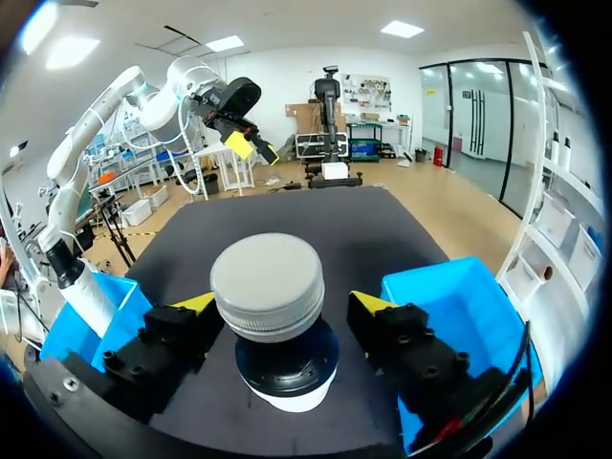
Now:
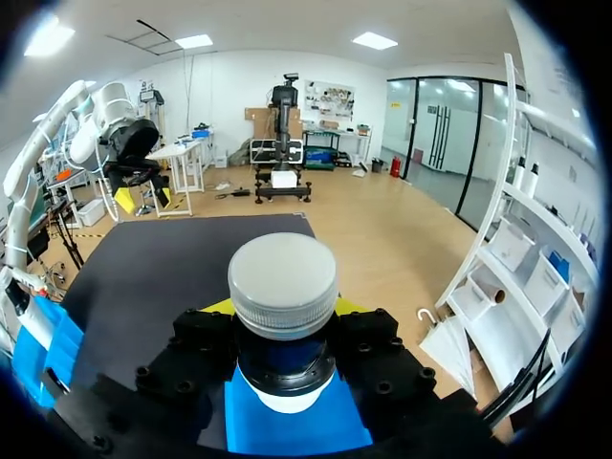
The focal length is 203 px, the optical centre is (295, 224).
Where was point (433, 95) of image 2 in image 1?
[465, 79]
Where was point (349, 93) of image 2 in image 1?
[385, 83]
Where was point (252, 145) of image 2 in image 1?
[298, 141]
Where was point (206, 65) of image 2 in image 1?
[239, 66]
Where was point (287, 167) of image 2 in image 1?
[336, 159]
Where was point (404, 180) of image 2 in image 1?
[447, 168]
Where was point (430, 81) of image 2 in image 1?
[460, 66]
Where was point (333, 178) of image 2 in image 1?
[379, 169]
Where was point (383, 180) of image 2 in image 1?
[428, 169]
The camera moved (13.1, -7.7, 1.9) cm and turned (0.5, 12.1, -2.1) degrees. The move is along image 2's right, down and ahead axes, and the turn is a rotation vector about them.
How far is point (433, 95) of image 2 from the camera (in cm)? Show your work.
In image 1: (465, 79)
Lens distortion: too large to triangulate
Estimated depth ≈ 248.2 cm
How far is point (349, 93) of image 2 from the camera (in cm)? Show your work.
In image 1: (385, 83)
Lens distortion: too large to triangulate
Estimated depth ≈ 359.5 cm
